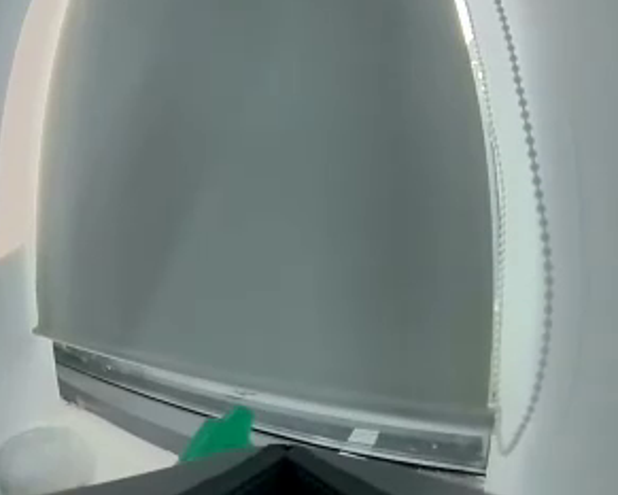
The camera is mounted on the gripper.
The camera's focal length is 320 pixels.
Tell me: the spot at (9, 260) or the spot at (268, 487), which is nearer the camera? The spot at (268, 487) is in front.
Who's farther from the camera here, the spot at (226, 79) or the spot at (364, 211)? The spot at (226, 79), it's more distant.
How do the spot at (277, 413) and the spot at (221, 124) compare, which is closer to the camera? The spot at (221, 124) is closest.
From the camera, how far is the spot at (464, 453)? About 13.2 inches.
Using depth, how far is the spot at (277, 413) from the spot at (464, 453)? That's roughly 11.5 inches.
